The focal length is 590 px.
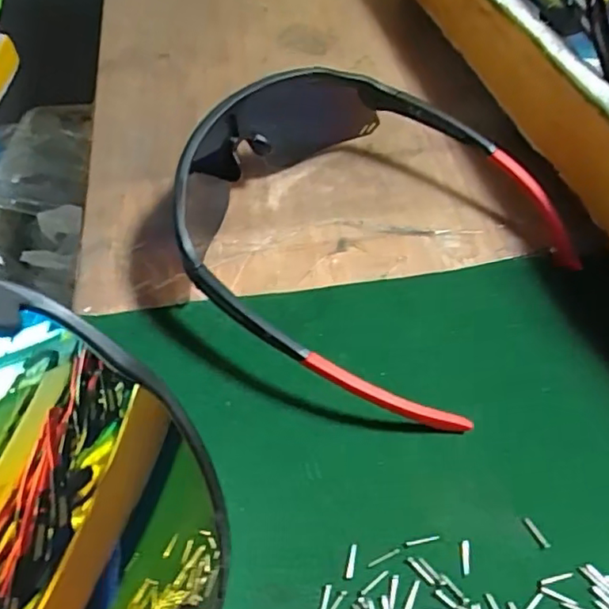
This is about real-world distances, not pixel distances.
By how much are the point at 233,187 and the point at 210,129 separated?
0.054 metres

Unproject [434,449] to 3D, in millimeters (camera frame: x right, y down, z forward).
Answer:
(53, 59, 239)

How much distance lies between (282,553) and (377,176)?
0.208m

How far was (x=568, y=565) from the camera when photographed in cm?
21.1

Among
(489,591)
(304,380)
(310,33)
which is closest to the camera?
(489,591)

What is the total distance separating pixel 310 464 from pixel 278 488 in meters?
0.016

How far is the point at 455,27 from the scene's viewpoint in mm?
380

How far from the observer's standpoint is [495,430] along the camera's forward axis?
24.5cm

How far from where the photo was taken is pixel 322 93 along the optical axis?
31.0 cm

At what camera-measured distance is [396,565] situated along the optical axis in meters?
0.214

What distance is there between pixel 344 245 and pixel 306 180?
0.052 m

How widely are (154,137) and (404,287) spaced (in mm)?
180

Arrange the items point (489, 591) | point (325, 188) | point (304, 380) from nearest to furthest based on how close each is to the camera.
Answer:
1. point (489, 591)
2. point (304, 380)
3. point (325, 188)

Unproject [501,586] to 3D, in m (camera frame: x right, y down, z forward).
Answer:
(0.069, 0.099, 0.208)

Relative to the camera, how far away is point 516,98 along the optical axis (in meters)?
0.338

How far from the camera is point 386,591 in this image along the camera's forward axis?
8.23 inches

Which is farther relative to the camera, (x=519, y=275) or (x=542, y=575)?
(x=519, y=275)

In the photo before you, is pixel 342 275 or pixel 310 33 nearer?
pixel 342 275

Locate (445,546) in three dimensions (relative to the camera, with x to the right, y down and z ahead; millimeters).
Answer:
(52, 88, 217)

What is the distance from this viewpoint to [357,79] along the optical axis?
0.306 metres

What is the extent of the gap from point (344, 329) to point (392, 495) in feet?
0.257

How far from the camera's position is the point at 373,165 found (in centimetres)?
34.0

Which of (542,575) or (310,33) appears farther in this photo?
(310,33)
